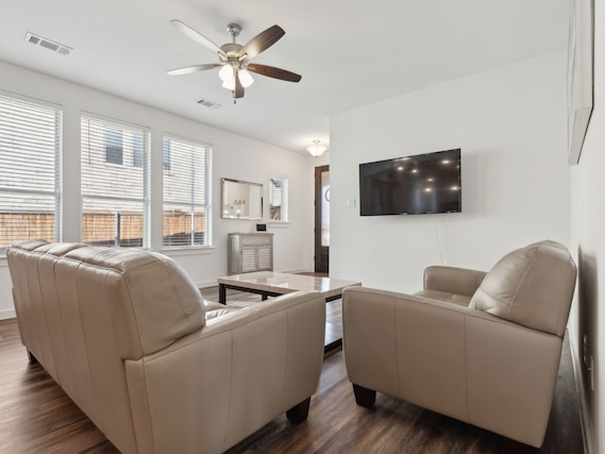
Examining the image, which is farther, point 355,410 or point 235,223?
point 235,223

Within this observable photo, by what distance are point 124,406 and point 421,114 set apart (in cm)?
417

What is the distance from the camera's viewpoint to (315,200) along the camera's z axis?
7.35 metres

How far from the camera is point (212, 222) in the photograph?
5.40 meters

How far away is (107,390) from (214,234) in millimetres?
4435

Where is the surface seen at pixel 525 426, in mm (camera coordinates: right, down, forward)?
(836, 751, 1265)

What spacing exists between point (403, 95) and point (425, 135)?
0.62 meters

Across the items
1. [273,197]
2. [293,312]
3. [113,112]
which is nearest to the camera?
[293,312]

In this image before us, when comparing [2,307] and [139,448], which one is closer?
[139,448]

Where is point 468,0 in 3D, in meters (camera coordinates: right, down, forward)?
(1.25, -1.71, 2.52)

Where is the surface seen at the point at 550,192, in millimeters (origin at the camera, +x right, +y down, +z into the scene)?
(2416, -333, 3304)

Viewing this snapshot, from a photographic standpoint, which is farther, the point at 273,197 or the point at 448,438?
the point at 273,197

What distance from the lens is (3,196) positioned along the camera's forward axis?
10.9 ft

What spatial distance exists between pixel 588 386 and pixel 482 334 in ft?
1.59

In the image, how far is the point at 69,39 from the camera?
2.89 meters

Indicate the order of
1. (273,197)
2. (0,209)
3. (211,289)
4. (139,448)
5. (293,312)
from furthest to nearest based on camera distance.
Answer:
(273,197), (211,289), (0,209), (293,312), (139,448)

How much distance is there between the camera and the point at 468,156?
148 inches

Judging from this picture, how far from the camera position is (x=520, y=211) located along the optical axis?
11.3 ft

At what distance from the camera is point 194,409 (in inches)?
41.7

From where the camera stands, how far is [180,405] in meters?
1.02

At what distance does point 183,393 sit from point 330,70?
11.3 ft

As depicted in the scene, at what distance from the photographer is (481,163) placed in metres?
3.69

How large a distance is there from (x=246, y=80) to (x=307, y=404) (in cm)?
257
